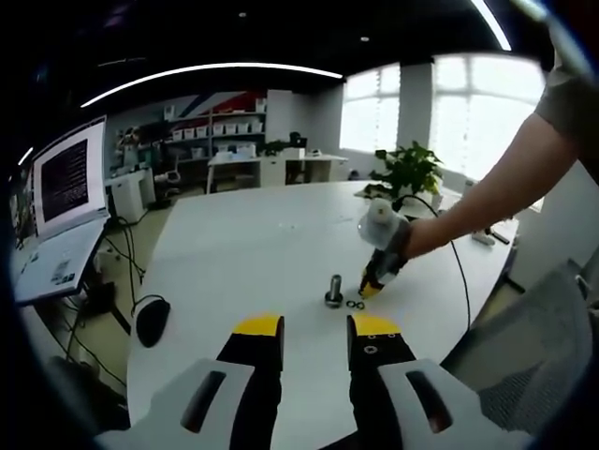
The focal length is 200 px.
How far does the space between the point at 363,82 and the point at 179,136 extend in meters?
4.62

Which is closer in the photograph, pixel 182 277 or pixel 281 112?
pixel 182 277

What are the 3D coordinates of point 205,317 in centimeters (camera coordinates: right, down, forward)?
(-20.0, 16.4, 30.8)

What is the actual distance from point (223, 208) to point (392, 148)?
10.192ft

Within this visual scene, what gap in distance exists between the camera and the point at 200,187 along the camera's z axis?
13.512ft

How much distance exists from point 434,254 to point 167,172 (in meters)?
5.46

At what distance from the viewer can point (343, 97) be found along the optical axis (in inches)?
150.29

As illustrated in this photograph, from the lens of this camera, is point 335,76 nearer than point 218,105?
Yes

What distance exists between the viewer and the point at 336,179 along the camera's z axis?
3.29 metres

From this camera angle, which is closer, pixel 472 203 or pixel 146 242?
pixel 472 203

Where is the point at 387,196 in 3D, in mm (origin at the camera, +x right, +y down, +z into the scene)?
(377, -167, 939)

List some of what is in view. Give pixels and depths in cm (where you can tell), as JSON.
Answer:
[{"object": "stud", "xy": [334, 290], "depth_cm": 35.3}, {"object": "black mouse", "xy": [149, 322]}, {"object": "cable", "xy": [464, 280]}, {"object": "laptop", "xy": [58, 216]}, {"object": "potted plant", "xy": [404, 173], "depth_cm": 90.0}]

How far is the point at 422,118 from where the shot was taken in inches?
85.75

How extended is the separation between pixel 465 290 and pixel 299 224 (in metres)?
0.58

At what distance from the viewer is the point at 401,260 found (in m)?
0.32

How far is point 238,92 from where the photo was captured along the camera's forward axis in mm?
4231

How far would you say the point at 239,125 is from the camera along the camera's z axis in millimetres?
4397

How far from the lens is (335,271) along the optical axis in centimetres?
46.7
